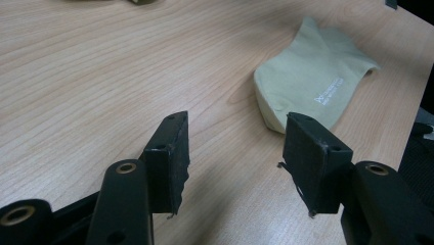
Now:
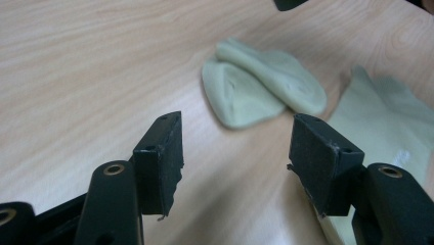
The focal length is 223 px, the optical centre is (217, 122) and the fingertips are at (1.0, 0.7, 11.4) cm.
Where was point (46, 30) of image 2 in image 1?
out of view
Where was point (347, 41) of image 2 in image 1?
[305, 5]
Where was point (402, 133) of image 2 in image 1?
[339, 66]
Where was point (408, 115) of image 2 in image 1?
[347, 55]
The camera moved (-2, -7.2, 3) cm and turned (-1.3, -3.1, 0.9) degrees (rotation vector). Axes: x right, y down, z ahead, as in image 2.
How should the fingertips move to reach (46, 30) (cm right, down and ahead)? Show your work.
In image 1: out of view, so can't triangulate
Estimated depth ≈ 18.6 cm
Right of the camera ≈ -14.4 cm
Down from the camera ≈ -7.8 cm
Offset = (right, down, depth) - fingertips = (-14.4, -7.8, 18.6) - (1.0, 0.7, 11.4) = (-15.4, -8.5, 7.2) cm
Would the fingertips close on that exact spot? no
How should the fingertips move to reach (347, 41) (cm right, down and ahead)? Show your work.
In image 1: (305, 5)
Lens distortion: small
Without the rotation = (305, 5) rotated by (1.3, 3.1, -0.9) degrees = (319, -6)
Parallax in y = -6 - 41 = -47 px
Pixels from centre = -6 - 122 = -128 px
Depth = (focal length · move down - pixels from centre · move ahead) / parallax = (223 · (-7.2) - (-128) · 3) / (-47) = (-1605.6 - (-384)) / (-47) = -1221.6 / (-47) = 26.0 cm
Right of the camera ≈ 15.4 cm
Down from the camera ≈ -9.6 cm
Offset = (right, down, depth) - fingertips = (15.4, -9.6, 26.0) - (1.0, 0.7, 11.4) = (14.4, -10.3, 14.6) cm
Would the fingertips close on that exact spot? no
